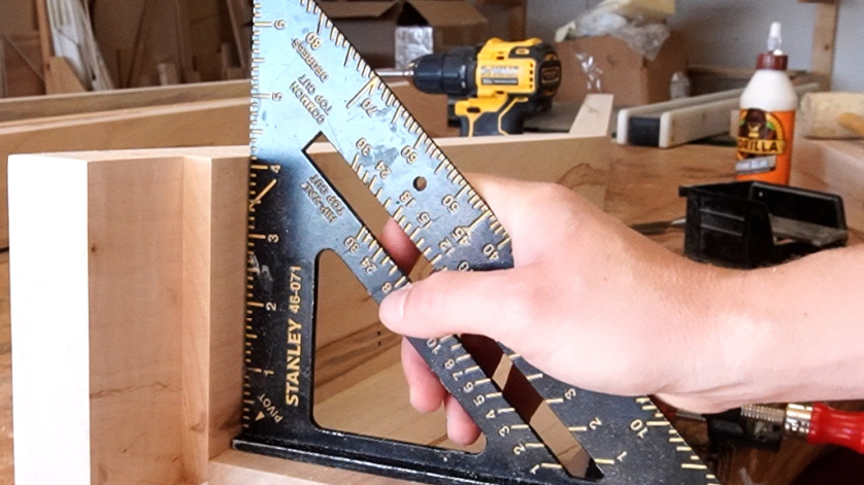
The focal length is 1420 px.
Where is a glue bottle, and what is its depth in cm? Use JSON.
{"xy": [766, 117], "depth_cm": 163.3}
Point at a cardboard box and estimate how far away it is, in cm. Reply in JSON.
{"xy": [620, 69], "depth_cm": 260.0}
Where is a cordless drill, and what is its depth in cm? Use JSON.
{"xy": [491, 82], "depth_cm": 172.1}
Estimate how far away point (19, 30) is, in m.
2.561
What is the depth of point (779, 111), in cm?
163.3
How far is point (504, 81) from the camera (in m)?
1.711
